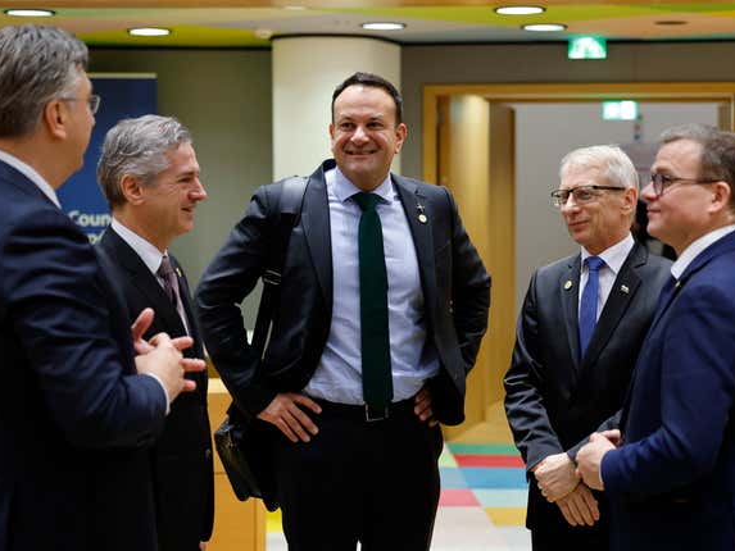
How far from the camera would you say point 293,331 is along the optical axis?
10.5ft

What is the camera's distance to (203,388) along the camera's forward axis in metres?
3.00

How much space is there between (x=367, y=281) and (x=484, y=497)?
4.03 meters

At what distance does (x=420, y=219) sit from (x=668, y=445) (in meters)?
1.18

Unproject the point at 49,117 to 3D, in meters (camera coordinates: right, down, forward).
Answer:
(-0.55, -0.27, 2.01)

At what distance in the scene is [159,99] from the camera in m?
8.31

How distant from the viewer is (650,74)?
819cm

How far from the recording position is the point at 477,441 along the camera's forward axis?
8610 millimetres

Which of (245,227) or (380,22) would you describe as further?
(380,22)

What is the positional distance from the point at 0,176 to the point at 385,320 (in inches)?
55.2

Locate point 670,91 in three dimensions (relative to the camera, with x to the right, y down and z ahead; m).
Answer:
(2.14, -1.30, 8.24)

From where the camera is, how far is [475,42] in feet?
26.8

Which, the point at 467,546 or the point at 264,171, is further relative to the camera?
the point at 264,171

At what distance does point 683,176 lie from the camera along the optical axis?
256 centimetres

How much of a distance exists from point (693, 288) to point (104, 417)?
1.21m

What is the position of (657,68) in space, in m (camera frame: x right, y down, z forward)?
(2.03, -1.45, 8.18)

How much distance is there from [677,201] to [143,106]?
594cm

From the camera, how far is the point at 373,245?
3.24 metres

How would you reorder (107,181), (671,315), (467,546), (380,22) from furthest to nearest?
(380,22) → (467,546) → (107,181) → (671,315)

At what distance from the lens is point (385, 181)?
11.0 ft

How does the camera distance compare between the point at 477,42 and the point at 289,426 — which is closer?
the point at 289,426

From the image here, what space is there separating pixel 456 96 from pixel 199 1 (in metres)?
4.12

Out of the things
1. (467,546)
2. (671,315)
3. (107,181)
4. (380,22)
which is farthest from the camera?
(380,22)
